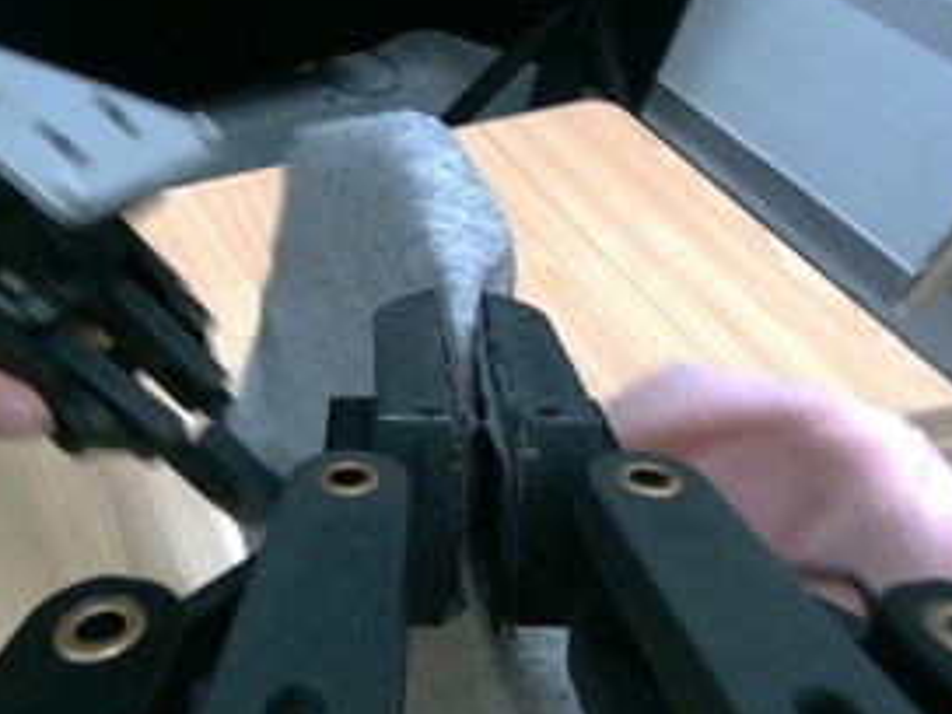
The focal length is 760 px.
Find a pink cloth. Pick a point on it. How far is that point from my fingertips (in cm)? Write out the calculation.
Where the fingertips would meet: pixel (450, 352), depth: about 11.2 cm
Pink cloth: pixel (831, 474), depth: about 18.0 cm
Forward = object depth - fingertip depth = 18.0 - 11.2 = 6.8 cm
Right of the fingertips: about 9.6 cm
Down from the fingertips: about 3.3 cm
Straight-line distance = sqrt(forward^2 + right^2 + down^2) = sqrt(6.8^2 + 9.6^2 + 3.3^2) = 12.2 cm
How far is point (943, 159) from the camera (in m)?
1.266
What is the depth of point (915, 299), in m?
1.386
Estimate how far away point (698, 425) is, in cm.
20.9
